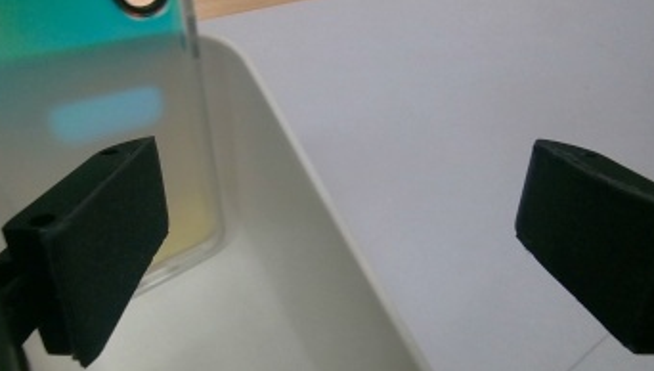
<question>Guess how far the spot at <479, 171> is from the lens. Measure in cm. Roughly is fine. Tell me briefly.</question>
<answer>Looks like 28 cm.</answer>
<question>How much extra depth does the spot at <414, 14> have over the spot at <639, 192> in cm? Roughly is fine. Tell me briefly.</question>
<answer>The spot at <414, 14> sits 28 cm further back.</answer>
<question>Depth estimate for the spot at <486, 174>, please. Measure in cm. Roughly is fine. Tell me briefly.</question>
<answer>Roughly 28 cm from the viewpoint.</answer>
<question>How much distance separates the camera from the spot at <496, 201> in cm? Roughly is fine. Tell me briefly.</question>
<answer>Its depth is about 27 cm.</answer>
